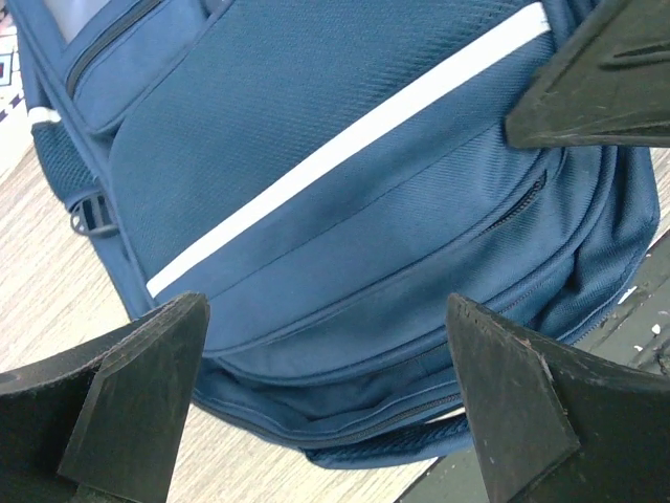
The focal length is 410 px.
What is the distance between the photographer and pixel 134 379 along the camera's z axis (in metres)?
0.094

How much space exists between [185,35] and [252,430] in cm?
21.6

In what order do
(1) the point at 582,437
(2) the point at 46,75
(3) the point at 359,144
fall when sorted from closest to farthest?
1. (1) the point at 582,437
2. (3) the point at 359,144
3. (2) the point at 46,75

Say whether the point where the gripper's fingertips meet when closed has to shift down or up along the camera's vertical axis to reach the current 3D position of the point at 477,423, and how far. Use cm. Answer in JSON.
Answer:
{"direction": "down", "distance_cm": 3.1}

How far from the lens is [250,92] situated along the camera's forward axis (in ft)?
0.616

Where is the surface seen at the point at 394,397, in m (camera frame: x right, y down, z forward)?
(0.030, 0.073, 0.208)

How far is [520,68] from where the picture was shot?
0.445 ft

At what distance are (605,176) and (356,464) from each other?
18.3cm

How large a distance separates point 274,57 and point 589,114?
0.127 meters

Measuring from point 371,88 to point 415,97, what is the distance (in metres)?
0.018

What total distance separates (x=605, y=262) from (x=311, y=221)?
13.1 cm

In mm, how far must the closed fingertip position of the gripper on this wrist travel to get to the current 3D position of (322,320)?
50

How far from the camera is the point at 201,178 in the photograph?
21.0 cm

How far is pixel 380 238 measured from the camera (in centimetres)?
17.7

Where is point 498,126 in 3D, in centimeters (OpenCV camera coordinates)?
(5.9, -4.6, 14.7)

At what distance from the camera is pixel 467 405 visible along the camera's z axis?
0.416 feet

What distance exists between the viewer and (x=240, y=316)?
0.211 metres

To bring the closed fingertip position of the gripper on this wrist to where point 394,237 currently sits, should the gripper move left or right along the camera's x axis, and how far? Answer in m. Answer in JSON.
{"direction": "right", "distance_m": 0.028}

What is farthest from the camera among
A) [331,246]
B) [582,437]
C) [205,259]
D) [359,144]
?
[205,259]

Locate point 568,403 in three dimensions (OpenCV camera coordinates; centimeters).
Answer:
(4.2, 2.7, 7.3)

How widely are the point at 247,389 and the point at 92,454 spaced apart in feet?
0.519

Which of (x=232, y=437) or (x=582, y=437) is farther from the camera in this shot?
(x=232, y=437)

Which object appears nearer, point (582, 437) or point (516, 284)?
point (582, 437)

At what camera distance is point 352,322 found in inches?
7.86

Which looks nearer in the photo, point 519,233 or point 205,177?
point 519,233

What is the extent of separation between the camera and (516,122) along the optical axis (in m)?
0.137

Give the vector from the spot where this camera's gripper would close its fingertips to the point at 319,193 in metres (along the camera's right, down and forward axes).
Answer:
(-0.004, -0.044, 0.029)
